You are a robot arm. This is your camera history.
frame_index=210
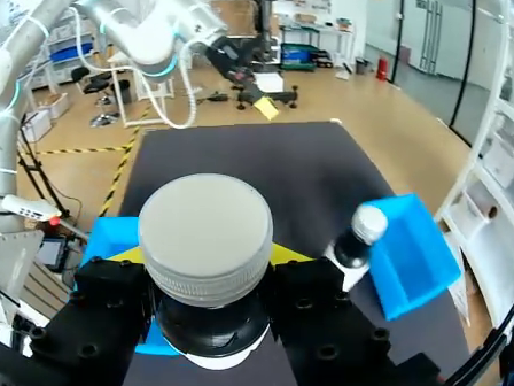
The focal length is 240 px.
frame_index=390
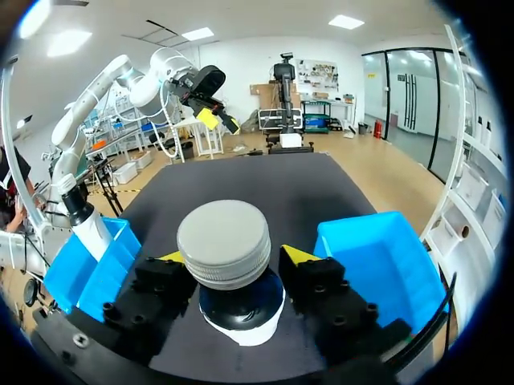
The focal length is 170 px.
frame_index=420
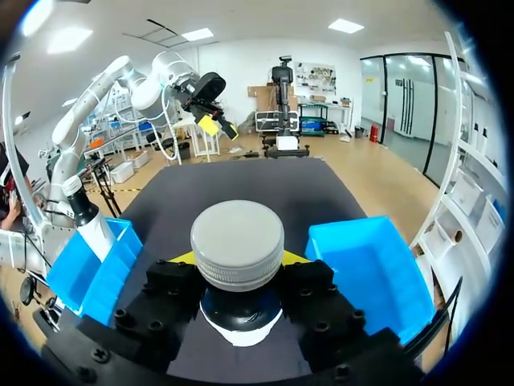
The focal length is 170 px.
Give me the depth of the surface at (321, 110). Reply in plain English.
Relative to the camera, the surface at (321, 110) sits at a depth of 3.624 metres.

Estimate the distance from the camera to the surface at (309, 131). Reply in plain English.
The distance between the lens and the surface at (309, 131) is 3.557 metres.

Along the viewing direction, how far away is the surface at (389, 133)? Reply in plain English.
The camera depth at the surface at (389, 133) is 2.807 metres.

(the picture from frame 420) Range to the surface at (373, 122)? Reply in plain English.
The surface at (373, 122) is at a depth of 3.291 metres.

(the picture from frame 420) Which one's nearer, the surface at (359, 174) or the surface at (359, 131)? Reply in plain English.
When the surface at (359, 174) and the surface at (359, 131) are compared by distance to the camera, the closer is the surface at (359, 174).

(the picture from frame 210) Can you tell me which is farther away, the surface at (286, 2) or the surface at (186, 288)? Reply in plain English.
Out of the surface at (286, 2) and the surface at (186, 288), the one further from the camera is the surface at (286, 2).

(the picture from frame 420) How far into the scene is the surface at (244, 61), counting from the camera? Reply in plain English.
From the lens, the surface at (244, 61) is about 3.231 metres away.

